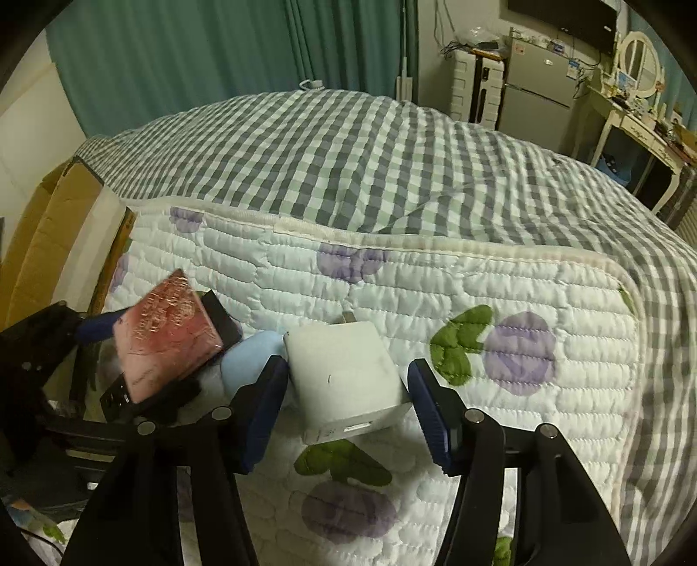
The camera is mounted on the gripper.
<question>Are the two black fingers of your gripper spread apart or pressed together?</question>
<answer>The two fingers are spread apart.</answer>
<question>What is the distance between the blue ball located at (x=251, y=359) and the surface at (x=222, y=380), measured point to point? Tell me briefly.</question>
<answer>Around 0.025 m, point to point.</answer>
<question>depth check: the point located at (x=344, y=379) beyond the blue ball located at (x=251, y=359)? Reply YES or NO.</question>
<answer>NO</answer>
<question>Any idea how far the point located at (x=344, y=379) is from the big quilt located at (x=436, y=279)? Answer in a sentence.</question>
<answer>They're about 0.075 m apart.</answer>
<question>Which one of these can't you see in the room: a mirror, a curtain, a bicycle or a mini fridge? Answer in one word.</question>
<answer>Bicycle</answer>
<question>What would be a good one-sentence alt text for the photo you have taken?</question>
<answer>A black gripper reaches toward a white blocky object on a white quilted cover with purple flowers, with a checked cloth and a room behind it.</answer>
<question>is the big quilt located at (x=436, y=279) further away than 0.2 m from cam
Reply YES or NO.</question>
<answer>NO</answer>
